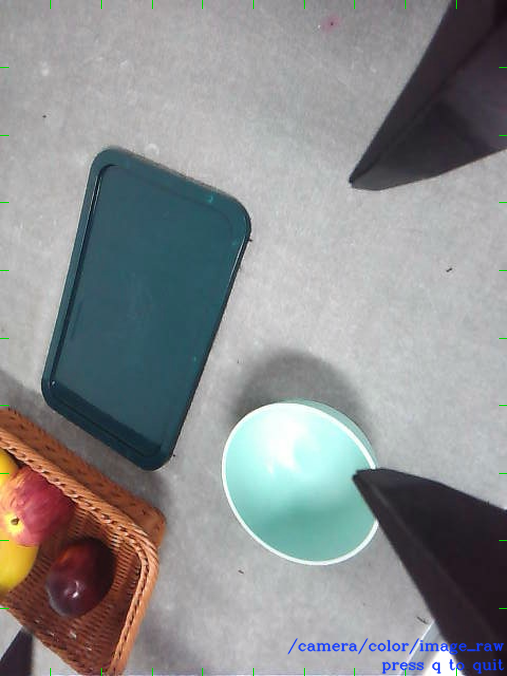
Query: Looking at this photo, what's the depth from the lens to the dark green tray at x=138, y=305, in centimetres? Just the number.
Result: 43.6
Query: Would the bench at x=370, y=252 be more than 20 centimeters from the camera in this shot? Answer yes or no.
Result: yes
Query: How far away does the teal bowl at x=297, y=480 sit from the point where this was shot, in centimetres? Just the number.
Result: 39.9
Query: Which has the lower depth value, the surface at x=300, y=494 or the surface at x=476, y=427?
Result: surface at x=476, y=427
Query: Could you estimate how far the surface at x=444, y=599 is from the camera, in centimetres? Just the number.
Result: 7.9
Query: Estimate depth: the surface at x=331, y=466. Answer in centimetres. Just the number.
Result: 38.5
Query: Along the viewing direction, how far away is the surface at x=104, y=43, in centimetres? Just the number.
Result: 40.9
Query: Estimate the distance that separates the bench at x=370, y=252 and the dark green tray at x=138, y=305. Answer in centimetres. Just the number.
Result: 21.3
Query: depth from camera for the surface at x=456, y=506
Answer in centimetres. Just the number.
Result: 10.2
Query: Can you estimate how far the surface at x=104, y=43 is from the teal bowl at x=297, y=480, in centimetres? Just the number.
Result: 40.5
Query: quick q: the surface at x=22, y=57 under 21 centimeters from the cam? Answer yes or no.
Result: no
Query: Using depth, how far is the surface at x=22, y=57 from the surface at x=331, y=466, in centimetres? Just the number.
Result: 46.4
